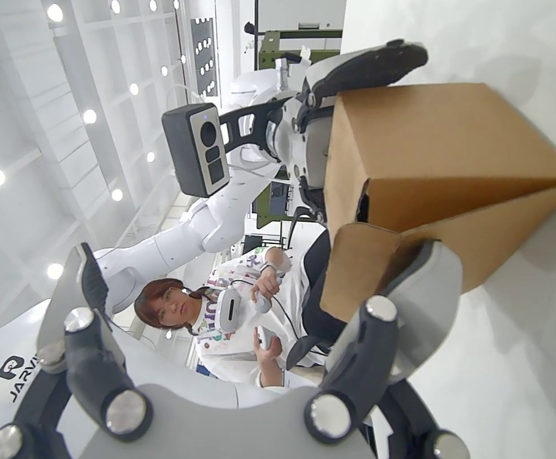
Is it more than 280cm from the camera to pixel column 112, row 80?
yes
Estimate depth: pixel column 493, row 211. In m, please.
0.106m
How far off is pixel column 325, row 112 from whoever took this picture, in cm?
18.3cm
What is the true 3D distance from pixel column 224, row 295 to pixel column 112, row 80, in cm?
567.9cm
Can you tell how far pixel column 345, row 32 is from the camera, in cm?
44.2cm
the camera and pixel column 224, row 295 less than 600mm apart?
no
